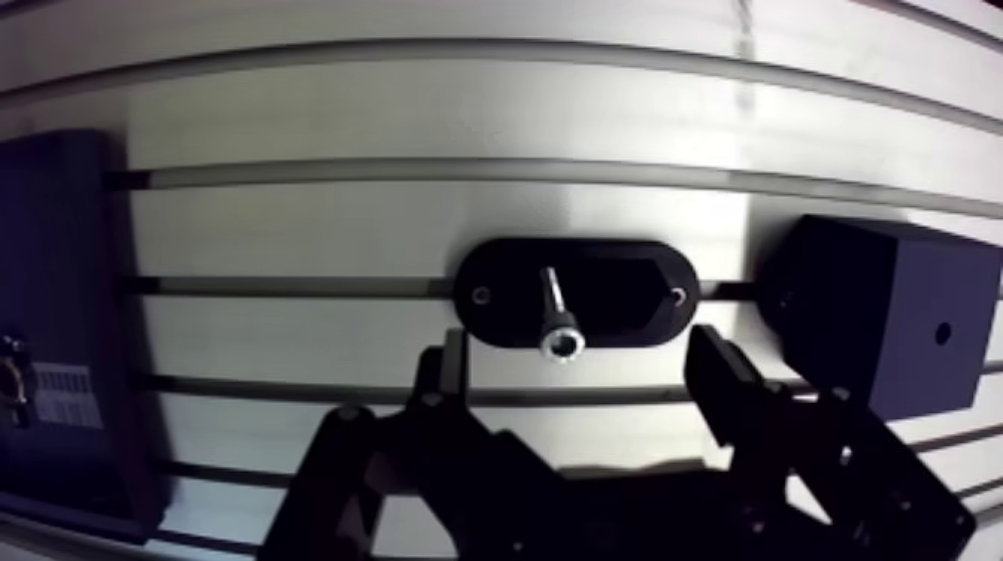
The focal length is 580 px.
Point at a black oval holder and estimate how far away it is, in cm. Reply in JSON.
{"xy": [629, 278], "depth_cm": 22.6}
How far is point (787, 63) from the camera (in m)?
0.22
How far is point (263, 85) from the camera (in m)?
0.22
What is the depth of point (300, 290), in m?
0.25
